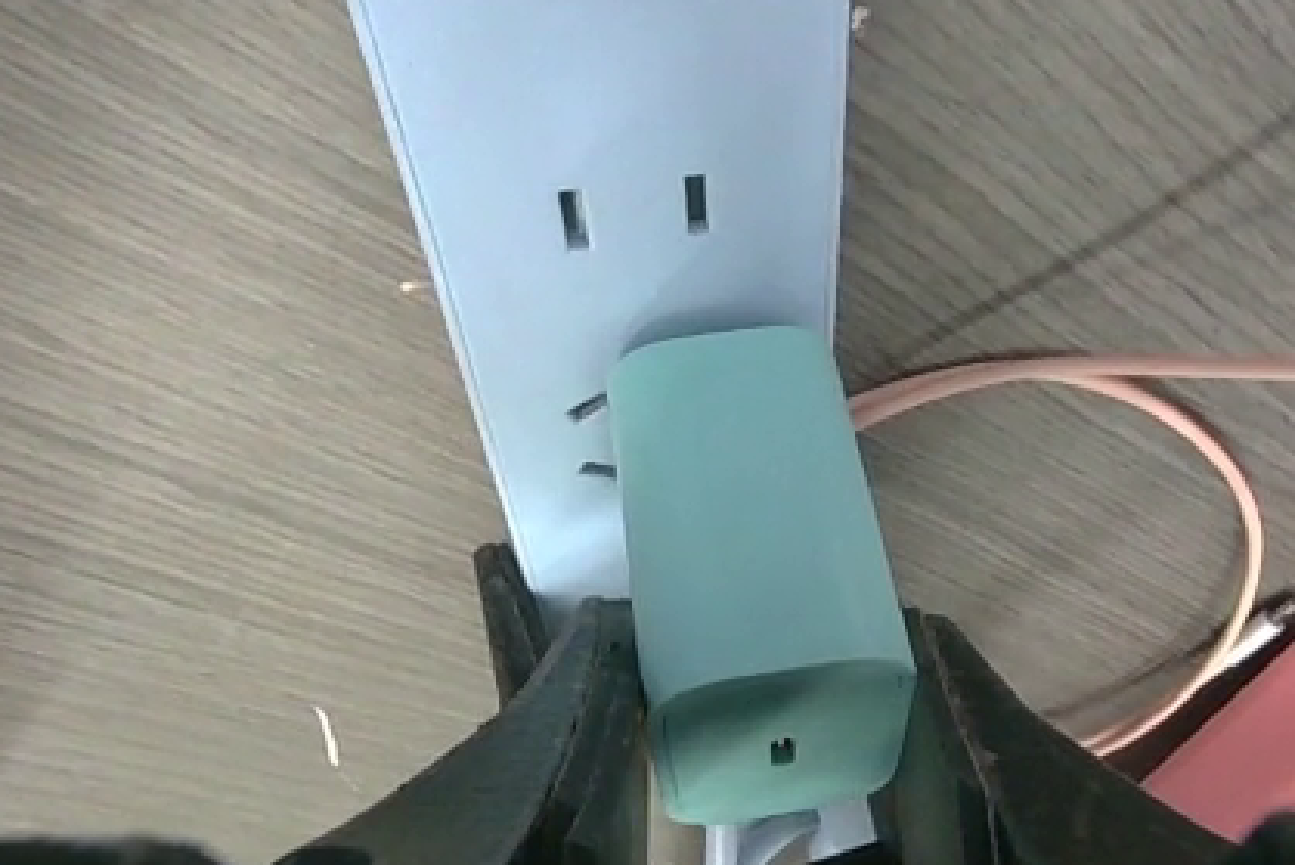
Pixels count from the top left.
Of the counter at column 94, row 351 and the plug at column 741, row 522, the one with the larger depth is the counter.
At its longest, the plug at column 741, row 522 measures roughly 0.056m.
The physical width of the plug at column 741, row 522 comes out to 0.027m.
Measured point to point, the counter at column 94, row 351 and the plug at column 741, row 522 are 0.107m apart.
